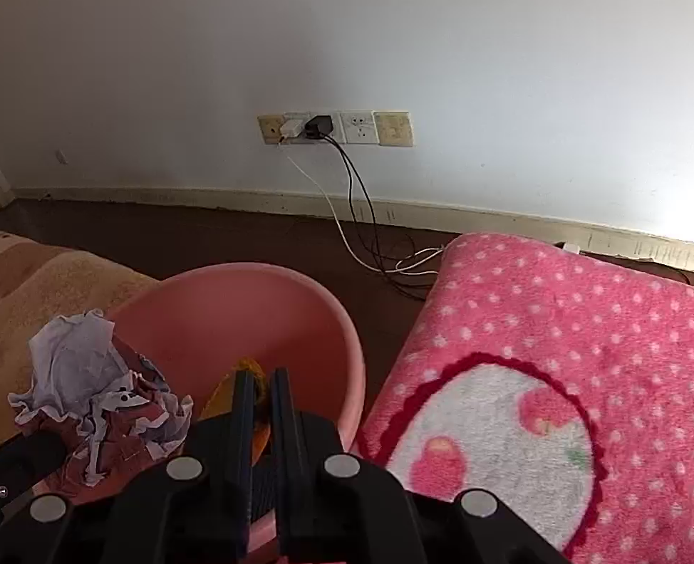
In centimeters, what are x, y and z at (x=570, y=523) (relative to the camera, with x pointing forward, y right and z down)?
(16.5, 11.1, 11.1)

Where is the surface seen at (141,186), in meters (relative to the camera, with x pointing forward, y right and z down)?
(1.621, -0.828, -0.395)

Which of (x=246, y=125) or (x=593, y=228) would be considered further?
(x=246, y=125)

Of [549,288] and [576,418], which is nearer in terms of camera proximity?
[576,418]

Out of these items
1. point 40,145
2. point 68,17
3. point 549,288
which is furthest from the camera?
point 40,145

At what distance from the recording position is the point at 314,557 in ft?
0.223

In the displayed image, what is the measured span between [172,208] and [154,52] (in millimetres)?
653

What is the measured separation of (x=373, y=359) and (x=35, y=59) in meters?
1.748

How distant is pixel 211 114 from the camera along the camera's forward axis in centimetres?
118.7

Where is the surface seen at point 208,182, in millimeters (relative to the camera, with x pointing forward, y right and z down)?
(1421, -466, -342)

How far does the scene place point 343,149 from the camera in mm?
1040

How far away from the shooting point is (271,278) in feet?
0.978

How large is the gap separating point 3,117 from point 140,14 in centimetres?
147.9

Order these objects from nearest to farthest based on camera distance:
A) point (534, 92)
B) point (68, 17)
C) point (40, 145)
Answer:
1. point (534, 92)
2. point (68, 17)
3. point (40, 145)

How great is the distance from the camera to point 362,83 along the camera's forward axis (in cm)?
93.1

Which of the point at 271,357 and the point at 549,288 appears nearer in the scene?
the point at 549,288

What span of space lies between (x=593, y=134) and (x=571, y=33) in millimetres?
211

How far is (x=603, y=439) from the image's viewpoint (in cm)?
19.0

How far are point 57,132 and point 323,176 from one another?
1375mm

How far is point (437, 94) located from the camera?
873 mm

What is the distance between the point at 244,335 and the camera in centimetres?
33.8

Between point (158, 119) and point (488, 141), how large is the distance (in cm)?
104.4

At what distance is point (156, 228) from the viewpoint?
1503 mm
